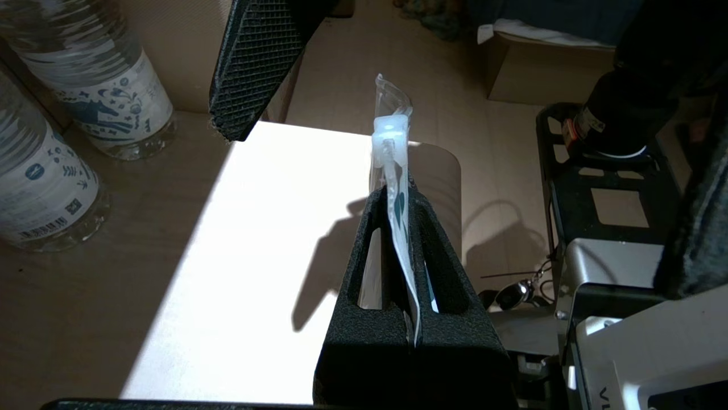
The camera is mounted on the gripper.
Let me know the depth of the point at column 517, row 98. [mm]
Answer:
1473 millimetres
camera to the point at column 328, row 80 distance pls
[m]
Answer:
1.499 metres
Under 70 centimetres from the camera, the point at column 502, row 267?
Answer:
no
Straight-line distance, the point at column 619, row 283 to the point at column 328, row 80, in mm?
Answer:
1345 millimetres
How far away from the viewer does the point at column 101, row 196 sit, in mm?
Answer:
265 millimetres
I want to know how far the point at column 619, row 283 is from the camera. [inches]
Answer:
14.4 inches
